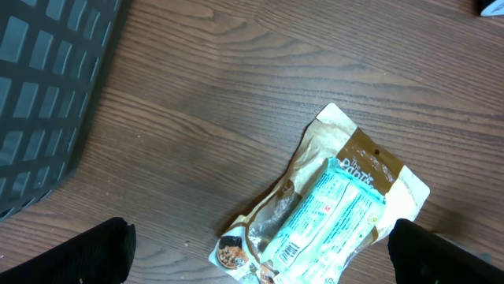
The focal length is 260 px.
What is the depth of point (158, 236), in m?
0.305
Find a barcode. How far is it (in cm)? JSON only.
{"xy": [289, 252], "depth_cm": 25.5}
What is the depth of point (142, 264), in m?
0.307
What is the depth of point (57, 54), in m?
0.189
